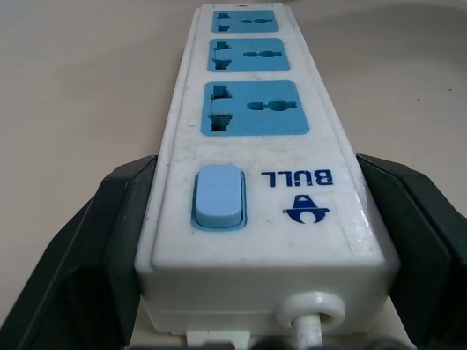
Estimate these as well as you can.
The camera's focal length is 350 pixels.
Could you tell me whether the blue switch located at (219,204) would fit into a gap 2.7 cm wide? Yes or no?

Yes

